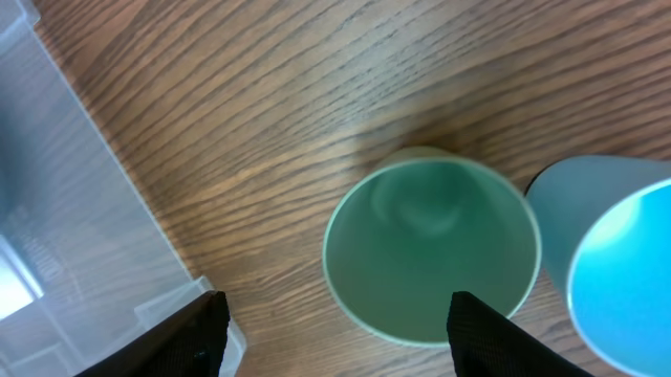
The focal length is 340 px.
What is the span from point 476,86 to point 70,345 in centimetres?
38.4

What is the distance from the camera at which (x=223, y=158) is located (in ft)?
0.724

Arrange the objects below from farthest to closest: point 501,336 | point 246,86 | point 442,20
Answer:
point 246,86 → point 442,20 → point 501,336

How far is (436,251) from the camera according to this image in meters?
0.186

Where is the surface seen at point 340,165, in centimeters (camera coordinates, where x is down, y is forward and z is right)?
(-1.3, 20.6, 0.5)

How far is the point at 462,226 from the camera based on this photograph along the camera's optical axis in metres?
0.189

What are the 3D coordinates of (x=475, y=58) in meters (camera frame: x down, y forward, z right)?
(-0.067, 0.175, 0.074)

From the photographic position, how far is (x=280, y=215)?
0.223 meters

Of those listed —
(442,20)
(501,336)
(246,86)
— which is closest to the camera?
(501,336)

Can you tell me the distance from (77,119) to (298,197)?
0.165m

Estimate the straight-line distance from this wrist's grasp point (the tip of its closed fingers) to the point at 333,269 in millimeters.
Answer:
41

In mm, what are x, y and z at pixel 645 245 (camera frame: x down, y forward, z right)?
(29, 169, 157)

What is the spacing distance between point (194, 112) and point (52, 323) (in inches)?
9.54

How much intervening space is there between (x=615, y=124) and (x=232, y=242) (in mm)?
233

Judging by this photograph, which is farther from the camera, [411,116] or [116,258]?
[116,258]

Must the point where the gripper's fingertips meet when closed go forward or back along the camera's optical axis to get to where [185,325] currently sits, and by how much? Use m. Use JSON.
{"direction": "back", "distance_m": 0.023}

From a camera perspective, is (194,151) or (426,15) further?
(194,151)

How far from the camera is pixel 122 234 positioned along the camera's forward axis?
25.1cm

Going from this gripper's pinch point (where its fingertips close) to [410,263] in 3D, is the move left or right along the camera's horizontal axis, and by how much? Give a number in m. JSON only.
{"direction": "right", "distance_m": 0.041}

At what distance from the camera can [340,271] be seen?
140 millimetres

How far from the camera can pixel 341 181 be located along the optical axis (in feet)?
0.682

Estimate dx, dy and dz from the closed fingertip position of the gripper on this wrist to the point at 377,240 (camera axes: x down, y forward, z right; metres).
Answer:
(-0.006, 0.091, 0.025)

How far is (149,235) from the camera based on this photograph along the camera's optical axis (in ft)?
0.807

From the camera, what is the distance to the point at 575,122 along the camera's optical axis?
173mm

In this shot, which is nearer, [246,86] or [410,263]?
[410,263]

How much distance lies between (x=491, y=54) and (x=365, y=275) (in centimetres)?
12.8

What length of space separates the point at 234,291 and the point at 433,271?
0.485 feet
